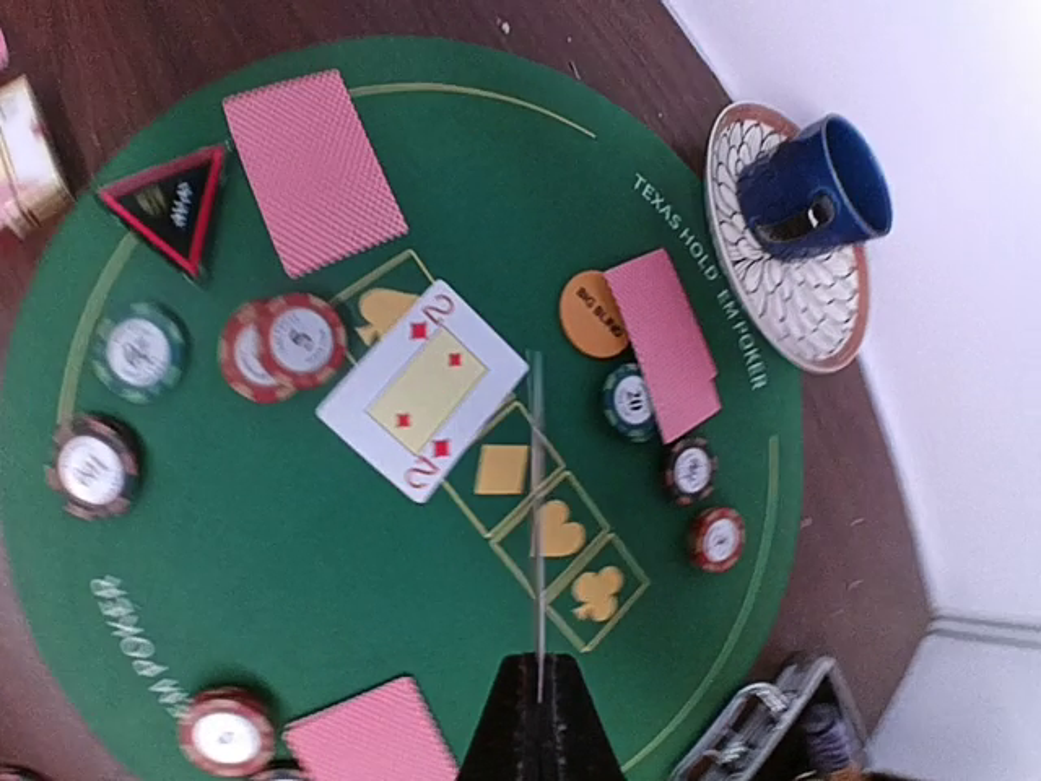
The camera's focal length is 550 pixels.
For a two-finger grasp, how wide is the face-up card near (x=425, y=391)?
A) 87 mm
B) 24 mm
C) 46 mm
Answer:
A
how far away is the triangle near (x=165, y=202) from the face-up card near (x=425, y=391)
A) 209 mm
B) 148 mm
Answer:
B
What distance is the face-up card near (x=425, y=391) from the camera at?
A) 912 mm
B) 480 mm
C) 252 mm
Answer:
C
